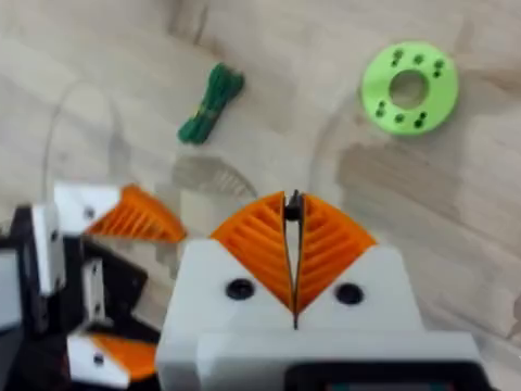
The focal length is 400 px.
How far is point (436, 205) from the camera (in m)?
0.417
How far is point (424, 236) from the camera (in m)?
0.425
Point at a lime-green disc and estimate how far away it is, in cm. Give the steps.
Position in the image: (408, 55)
Endpoints: (360, 89), (457, 89)
Span in the image = 457 - 360 = 97 px
Real span ≈ 8.9 cm
Depth = focal length * real span / span in the image = 400 * 8.9 / 97 = 36.7 cm
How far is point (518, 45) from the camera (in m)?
0.373
